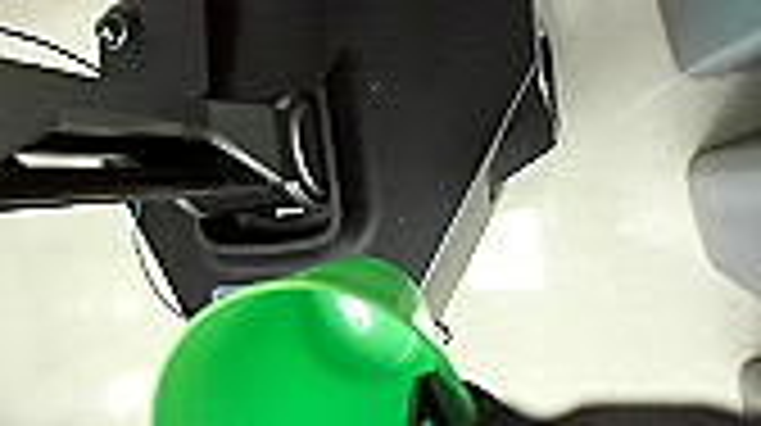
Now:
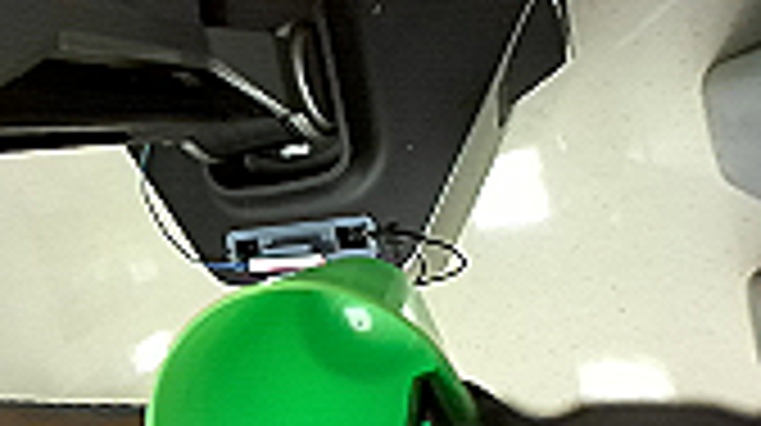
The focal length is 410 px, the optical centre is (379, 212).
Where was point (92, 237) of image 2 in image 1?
[79, 275]
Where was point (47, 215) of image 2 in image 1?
[37, 249]
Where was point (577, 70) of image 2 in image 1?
[567, 149]
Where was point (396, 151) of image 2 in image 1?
[387, 220]
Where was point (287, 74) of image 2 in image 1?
[284, 145]
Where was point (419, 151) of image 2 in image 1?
[409, 225]
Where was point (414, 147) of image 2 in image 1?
[405, 220]
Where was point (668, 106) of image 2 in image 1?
[655, 189]
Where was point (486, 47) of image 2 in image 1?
[478, 130]
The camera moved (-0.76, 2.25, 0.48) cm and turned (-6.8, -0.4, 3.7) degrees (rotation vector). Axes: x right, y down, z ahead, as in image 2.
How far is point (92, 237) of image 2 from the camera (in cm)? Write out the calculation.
Match in image 1: (79, 275)
Lens distortion: small
Corrected for the turn = (79, 275) rotated by (6.8, 0.4, -3.7) degrees = (90, 244)
Disparity in y = 244 - 237 = 7 px, too small to triangulate
Depth by eye ≈ 122.1 cm
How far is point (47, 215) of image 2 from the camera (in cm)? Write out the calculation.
Match in image 1: (37, 249)
Lens distortion: small
Corrected for the turn = (37, 249) rotated by (6.8, 0.4, -3.7) degrees = (46, 222)
Disparity in y = 222 - 215 = 7 px, too small to triangulate
Depth by eye ≈ 129.9 cm
